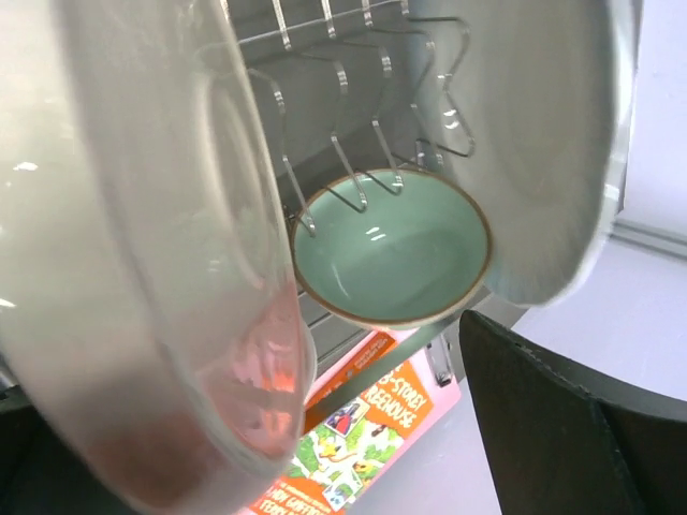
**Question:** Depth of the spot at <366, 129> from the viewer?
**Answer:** 31.7 cm.

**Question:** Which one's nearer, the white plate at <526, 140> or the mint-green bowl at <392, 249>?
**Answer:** The white plate.

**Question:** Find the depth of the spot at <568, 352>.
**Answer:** 58.5 cm.

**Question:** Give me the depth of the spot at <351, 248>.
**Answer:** 28.1 cm.

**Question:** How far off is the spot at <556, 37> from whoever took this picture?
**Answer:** 15.3 cm.

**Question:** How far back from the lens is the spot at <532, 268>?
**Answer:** 19.0 cm.

